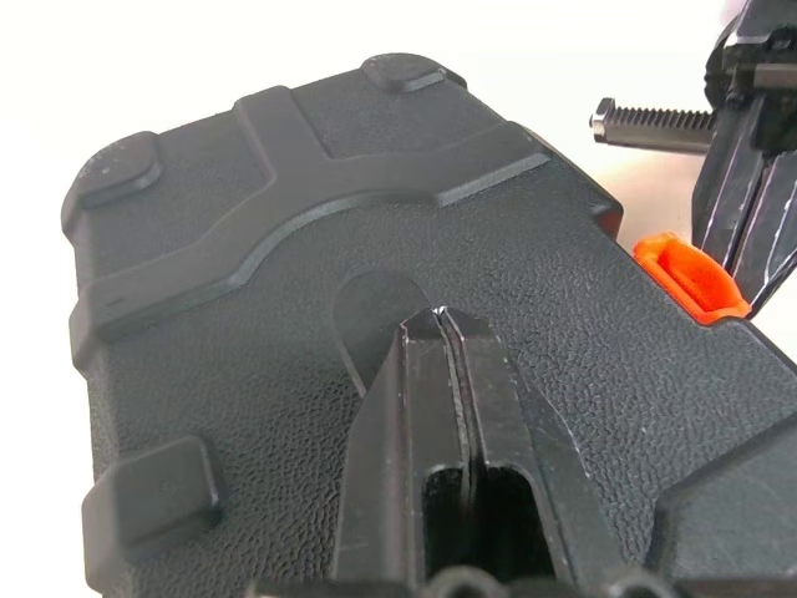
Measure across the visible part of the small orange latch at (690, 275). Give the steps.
Physical size ≈ 2.8 cm
Edges: (652, 236), (731, 316)
Size in the image = √((731 − 652)² + (316 − 236)²) = 112 px
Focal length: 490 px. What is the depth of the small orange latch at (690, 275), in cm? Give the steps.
Distance = focal length × physical size / size in the image = 490 × 2.8 / 112 = 12.2 cm
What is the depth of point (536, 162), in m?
0.148
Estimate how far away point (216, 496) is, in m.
0.092
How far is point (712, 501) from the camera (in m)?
0.082
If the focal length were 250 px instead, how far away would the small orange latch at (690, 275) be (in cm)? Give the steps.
Distance = focal length × physical size / size in the image = 250 × 2.8 / 112 = 6.2 cm
